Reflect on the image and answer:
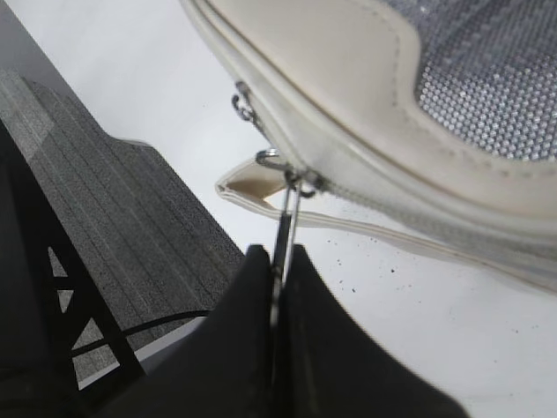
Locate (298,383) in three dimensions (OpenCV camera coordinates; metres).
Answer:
(0.003, 0.025, 0.064)

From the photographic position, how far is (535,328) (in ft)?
0.611

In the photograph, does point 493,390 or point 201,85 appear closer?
point 493,390

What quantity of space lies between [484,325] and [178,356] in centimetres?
16.6

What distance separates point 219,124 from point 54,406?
0.235m

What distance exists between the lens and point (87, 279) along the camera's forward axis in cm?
41.8

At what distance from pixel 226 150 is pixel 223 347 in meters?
0.215

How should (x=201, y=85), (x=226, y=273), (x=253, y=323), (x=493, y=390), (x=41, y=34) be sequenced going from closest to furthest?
(x=253, y=323) → (x=493, y=390) → (x=201, y=85) → (x=41, y=34) → (x=226, y=273)

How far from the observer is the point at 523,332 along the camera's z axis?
18.8 centimetres

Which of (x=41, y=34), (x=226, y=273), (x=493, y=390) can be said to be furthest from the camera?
(x=226, y=273)

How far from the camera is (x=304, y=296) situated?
0.091 m

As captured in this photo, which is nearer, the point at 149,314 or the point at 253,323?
the point at 253,323

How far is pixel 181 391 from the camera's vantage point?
6.1cm

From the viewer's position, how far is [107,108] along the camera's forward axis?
0.346m

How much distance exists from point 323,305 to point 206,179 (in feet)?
0.682

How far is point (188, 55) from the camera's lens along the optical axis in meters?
0.308

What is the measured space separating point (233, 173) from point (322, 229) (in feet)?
0.225

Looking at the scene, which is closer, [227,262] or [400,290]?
[400,290]

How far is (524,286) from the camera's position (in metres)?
0.190

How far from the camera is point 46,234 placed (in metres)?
0.402

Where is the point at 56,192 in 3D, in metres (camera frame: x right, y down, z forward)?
(-0.721, -0.054, 1.421)

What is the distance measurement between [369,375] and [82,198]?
1428mm

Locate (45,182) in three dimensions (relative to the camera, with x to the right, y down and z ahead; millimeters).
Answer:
(-779, -88, 1461)
